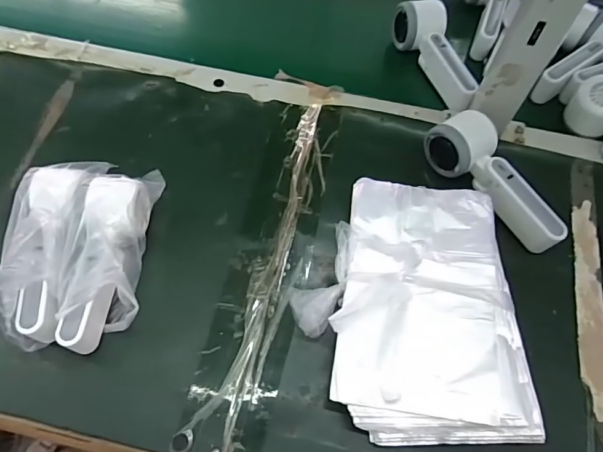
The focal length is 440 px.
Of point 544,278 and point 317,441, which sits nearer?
point 317,441

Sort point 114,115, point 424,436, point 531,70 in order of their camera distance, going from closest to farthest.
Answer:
point 424,436
point 531,70
point 114,115

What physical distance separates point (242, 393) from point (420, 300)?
6.95 inches

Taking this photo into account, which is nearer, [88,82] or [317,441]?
[317,441]

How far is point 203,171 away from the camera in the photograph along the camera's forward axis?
19.41 inches

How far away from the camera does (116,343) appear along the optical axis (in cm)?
39.6

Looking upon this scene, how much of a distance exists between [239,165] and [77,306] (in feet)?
0.737

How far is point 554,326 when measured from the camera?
1.402ft

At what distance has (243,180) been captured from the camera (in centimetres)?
48.9

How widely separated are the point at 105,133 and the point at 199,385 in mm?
313

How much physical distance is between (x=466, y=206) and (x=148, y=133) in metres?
0.361

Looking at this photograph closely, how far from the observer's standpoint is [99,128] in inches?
20.20

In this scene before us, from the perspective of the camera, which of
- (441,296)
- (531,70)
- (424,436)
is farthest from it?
(531,70)

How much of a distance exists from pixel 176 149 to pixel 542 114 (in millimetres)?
462

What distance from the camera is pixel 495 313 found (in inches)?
14.94

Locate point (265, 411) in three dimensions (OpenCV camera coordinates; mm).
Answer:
(-30, 159, 363)

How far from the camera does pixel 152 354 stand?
39.2 centimetres

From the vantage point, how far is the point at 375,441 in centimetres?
35.2

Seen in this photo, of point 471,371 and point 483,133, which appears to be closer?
point 471,371

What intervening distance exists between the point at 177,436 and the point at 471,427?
0.240 metres

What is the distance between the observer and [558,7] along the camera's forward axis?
38.2 centimetres

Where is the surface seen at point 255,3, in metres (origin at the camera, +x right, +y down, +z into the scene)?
(-0.250, -1.214, 2.446)

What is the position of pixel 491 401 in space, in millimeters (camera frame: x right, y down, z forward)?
(152, 141, 341)
